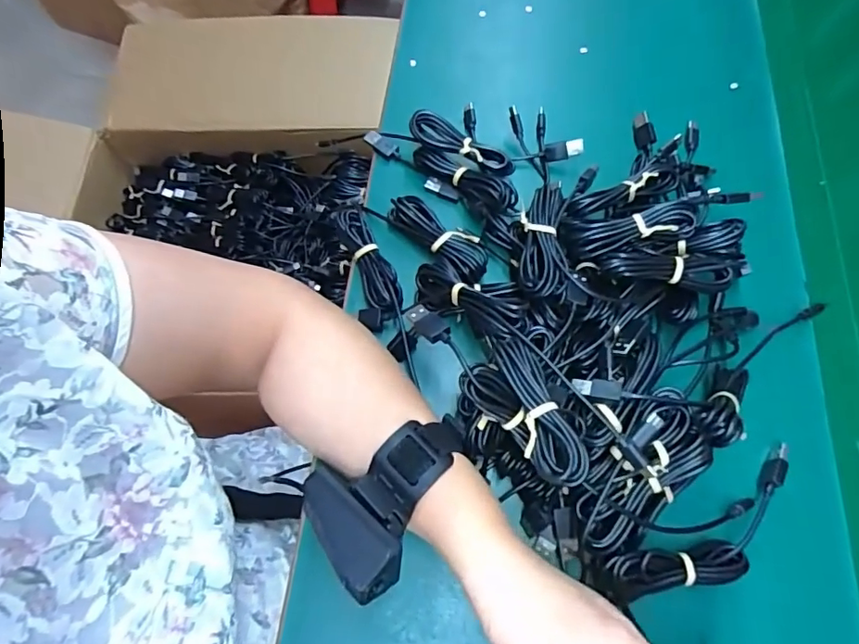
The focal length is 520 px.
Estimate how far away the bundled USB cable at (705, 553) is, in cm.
31.3
